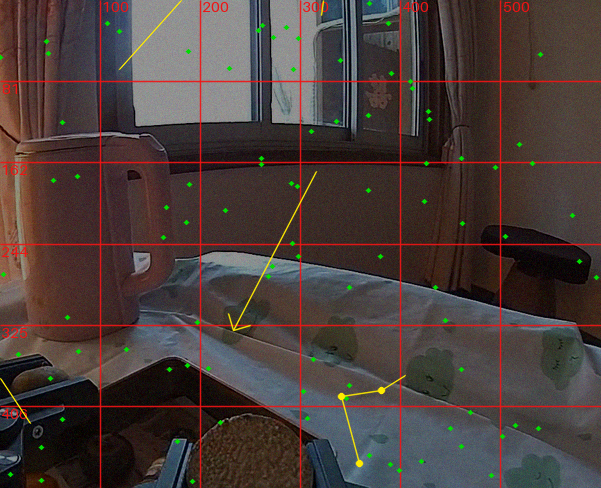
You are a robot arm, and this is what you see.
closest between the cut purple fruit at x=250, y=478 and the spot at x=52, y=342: The cut purple fruit at x=250, y=478
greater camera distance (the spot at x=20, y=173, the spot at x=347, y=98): The spot at x=347, y=98
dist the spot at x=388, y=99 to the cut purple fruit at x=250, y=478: 219.6 cm
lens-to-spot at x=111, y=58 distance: 101.0 cm
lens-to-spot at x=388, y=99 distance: 206.2 cm
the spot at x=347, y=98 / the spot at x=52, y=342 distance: 170.5 cm
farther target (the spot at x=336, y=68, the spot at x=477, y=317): The spot at x=336, y=68
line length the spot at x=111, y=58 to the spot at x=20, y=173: 84.6 cm
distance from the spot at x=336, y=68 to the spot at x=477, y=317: 166.5 cm
